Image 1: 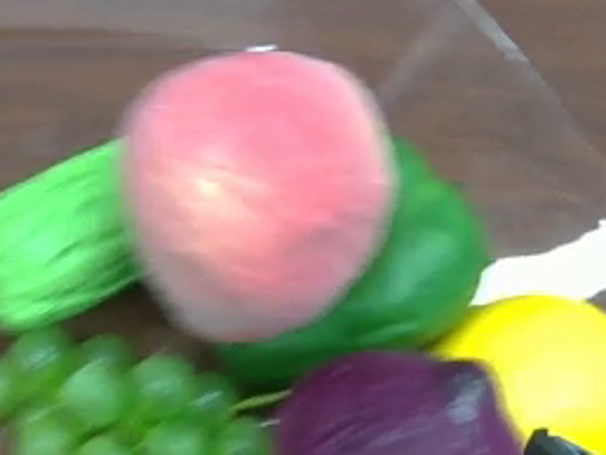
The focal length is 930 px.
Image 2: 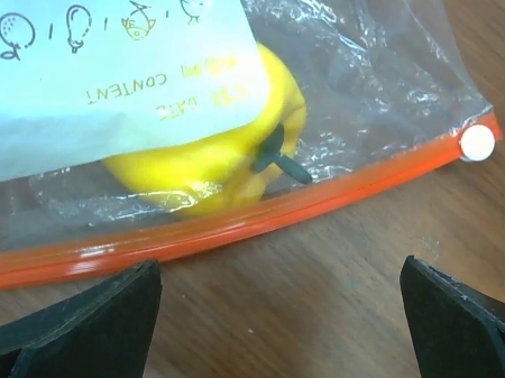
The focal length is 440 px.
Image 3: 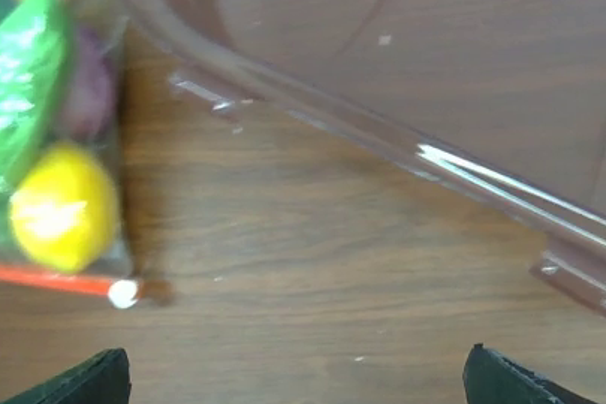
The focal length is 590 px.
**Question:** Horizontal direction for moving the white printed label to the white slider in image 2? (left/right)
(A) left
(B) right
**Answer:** (B)

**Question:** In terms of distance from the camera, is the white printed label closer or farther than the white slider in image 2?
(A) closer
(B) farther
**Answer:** (A)

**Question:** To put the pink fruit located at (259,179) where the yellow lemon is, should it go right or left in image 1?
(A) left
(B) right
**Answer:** (B)

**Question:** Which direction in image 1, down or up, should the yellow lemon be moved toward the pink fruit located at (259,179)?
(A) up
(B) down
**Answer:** (A)

